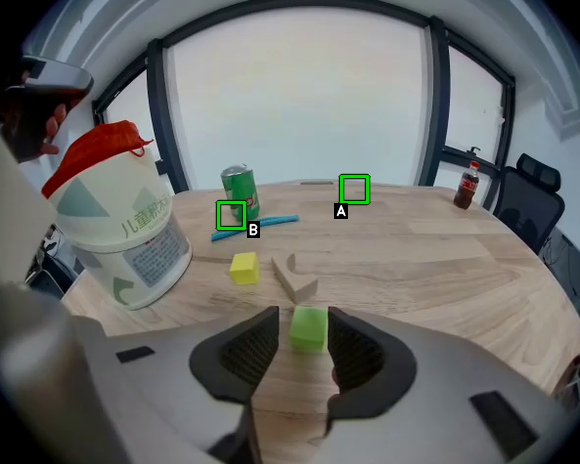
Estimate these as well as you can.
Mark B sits 14.3 in from the camera.
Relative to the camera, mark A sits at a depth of 17.4 in.
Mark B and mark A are 14.8 in apart.
